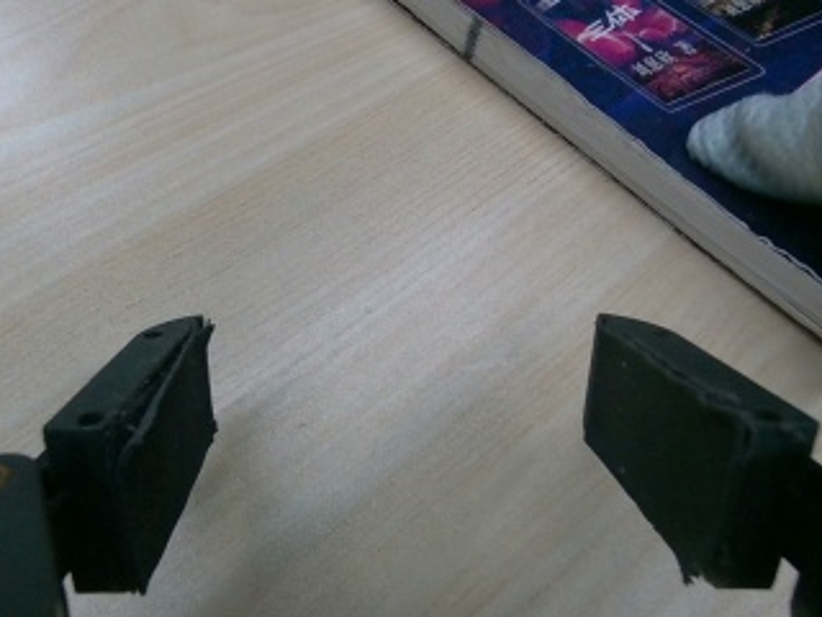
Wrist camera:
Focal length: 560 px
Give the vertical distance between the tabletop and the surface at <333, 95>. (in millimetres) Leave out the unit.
0
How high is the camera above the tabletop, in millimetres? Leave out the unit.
116
